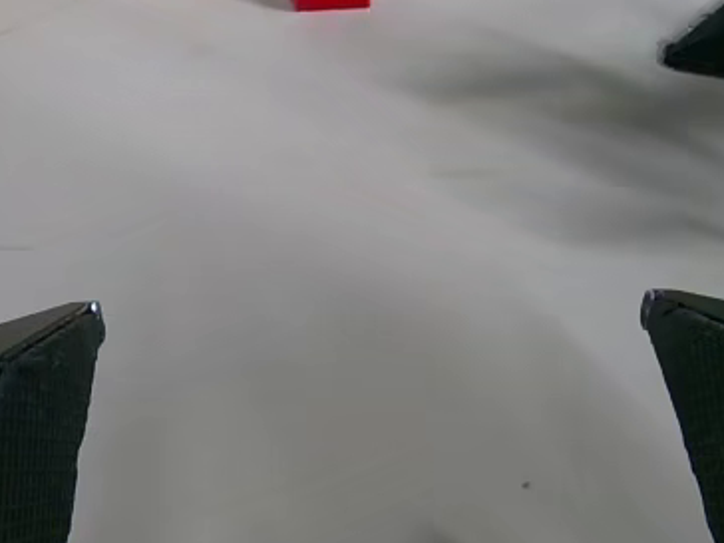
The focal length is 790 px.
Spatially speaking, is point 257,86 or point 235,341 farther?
point 257,86

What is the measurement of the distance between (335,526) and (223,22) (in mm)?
225

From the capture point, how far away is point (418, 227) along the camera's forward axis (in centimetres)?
19.9

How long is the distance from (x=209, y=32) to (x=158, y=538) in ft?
0.709

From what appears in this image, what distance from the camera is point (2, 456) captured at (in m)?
0.069

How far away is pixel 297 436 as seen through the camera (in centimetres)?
14.4

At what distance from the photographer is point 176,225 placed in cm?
19.4

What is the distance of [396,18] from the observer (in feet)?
1.007

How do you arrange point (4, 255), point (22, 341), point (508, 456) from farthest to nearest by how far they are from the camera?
point (4, 255), point (508, 456), point (22, 341)

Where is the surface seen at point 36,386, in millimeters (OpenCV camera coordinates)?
(-34, 12, 79)

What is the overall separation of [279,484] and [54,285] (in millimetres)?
76

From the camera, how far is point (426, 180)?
8.49 inches

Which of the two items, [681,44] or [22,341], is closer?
[22,341]

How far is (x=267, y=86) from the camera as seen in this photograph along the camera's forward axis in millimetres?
257

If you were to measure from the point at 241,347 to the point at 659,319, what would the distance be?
0.285 ft

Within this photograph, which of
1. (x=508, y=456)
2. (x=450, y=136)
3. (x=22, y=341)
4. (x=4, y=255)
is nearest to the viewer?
(x=22, y=341)

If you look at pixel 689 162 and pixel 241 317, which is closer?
pixel 241 317

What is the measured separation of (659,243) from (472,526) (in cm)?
9.8

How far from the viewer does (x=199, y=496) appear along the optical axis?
0.133 m

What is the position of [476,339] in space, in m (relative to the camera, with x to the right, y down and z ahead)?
(0.024, 0.014, 0.167)

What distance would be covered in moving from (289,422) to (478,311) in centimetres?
5.2

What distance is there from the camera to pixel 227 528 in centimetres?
12.8

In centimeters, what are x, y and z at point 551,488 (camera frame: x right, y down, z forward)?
(3.3, 3.8, 13.8)
